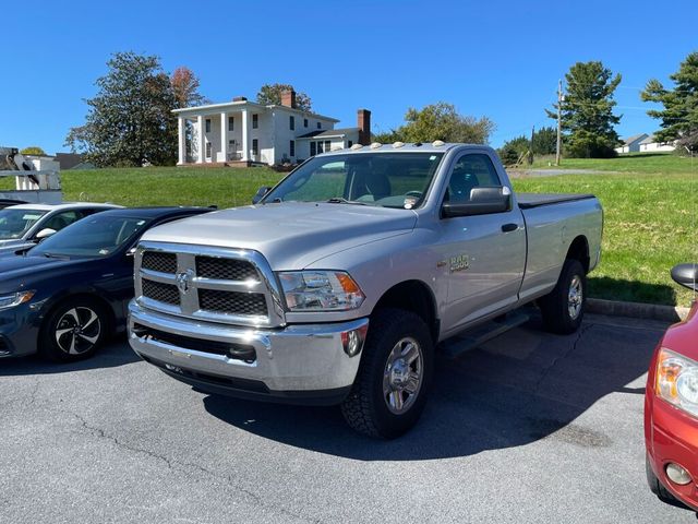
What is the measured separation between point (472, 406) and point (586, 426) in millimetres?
809

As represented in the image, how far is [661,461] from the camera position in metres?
2.66

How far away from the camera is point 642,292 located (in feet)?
25.1

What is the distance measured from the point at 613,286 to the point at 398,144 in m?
4.47

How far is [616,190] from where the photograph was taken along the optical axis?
1416 cm

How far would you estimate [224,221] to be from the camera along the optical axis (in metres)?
4.02

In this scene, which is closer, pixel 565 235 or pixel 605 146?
pixel 565 235

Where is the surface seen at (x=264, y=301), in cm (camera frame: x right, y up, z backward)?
(-49, -23, -340)

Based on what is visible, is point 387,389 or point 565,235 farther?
point 565,235

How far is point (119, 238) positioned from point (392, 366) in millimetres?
4057

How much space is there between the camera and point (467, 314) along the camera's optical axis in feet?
15.3

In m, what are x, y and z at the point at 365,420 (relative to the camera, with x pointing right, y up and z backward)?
(0.11, -1.00, -3.67)

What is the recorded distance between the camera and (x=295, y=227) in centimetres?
375

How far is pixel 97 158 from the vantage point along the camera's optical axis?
59594 mm

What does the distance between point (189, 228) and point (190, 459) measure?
147 cm

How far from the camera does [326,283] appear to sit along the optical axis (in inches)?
134

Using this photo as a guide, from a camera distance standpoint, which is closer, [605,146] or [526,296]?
[526,296]

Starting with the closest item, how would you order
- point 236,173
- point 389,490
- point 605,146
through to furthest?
point 389,490
point 236,173
point 605,146

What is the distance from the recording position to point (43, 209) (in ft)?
29.1

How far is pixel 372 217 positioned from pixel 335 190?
1.04m

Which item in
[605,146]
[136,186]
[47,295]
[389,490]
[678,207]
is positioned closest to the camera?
[389,490]

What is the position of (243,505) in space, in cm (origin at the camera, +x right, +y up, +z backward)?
(-55, -128, -307)

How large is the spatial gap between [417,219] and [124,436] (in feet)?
8.13
